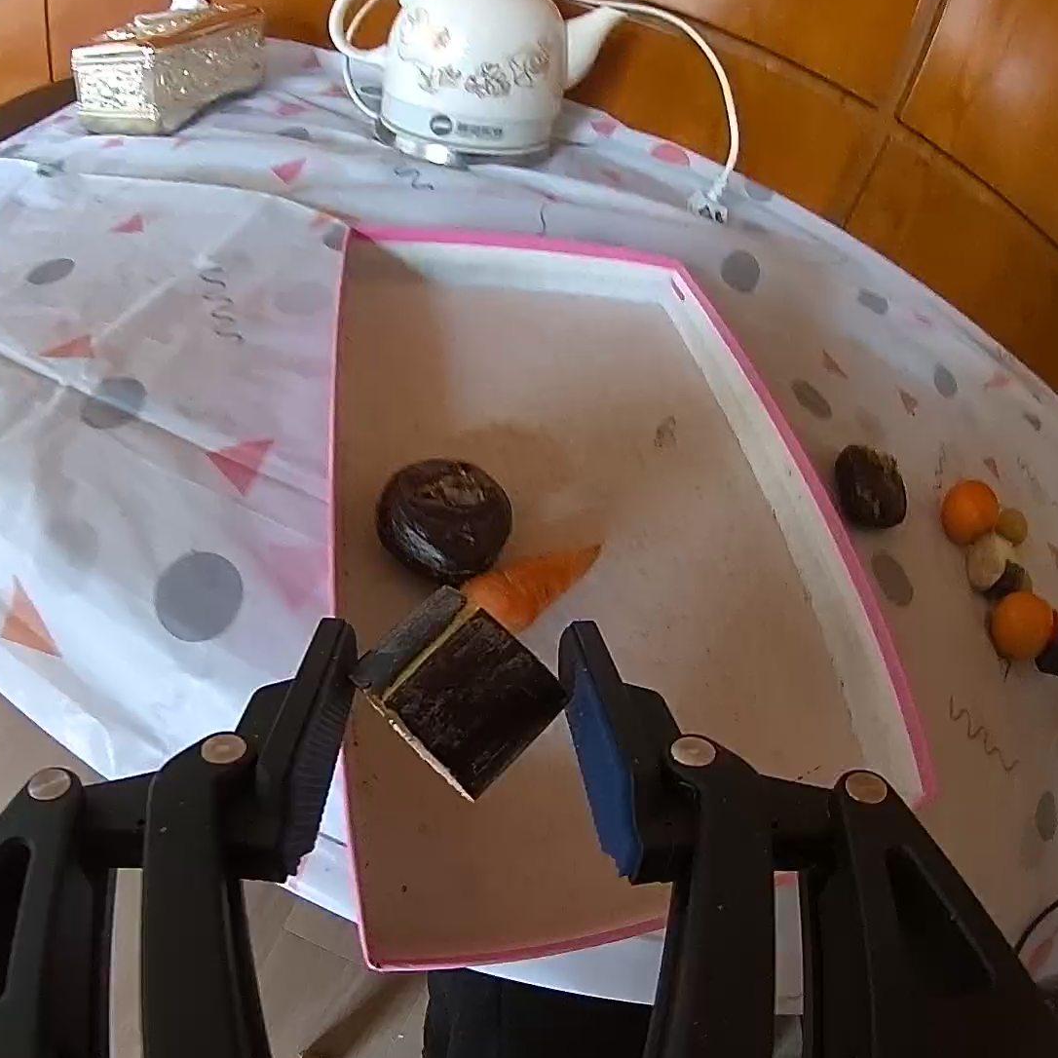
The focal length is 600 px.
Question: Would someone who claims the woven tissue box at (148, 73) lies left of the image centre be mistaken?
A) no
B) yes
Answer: A) no

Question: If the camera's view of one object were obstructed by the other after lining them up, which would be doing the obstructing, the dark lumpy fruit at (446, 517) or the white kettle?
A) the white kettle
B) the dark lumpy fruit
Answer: B) the dark lumpy fruit

